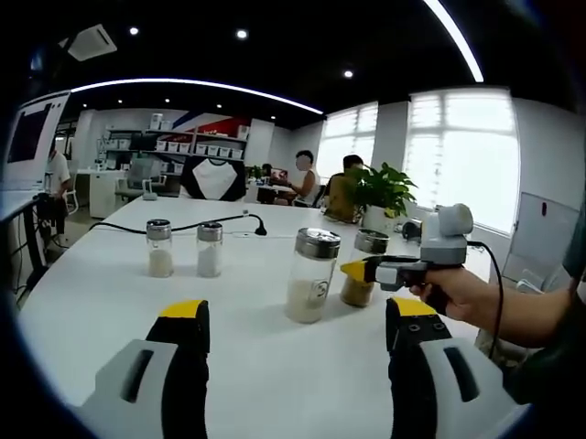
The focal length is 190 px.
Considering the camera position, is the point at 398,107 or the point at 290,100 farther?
the point at 290,100

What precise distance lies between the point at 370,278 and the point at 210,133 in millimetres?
5200

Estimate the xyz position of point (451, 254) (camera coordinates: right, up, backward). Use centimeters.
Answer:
(17.5, -4.3, -16.7)

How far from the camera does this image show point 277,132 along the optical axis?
5260 mm

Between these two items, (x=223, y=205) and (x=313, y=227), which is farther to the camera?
(x=223, y=205)

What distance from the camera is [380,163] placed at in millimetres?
2749

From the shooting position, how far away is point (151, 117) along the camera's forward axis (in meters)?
3.280

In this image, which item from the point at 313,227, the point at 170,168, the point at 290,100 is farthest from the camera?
the point at 170,168

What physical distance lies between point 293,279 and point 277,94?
392.1 cm

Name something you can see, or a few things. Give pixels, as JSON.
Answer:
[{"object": "black cable", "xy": [183, 226]}]

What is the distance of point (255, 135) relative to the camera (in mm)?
4829

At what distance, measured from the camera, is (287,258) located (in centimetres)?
44.0

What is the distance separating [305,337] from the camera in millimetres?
202

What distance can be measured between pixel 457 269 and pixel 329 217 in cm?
94.0

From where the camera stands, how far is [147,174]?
2385 mm

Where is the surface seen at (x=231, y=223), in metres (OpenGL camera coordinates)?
(-0.236, -0.021, -0.635)

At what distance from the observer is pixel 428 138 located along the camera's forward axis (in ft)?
6.690

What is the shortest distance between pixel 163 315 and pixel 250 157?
5.208m
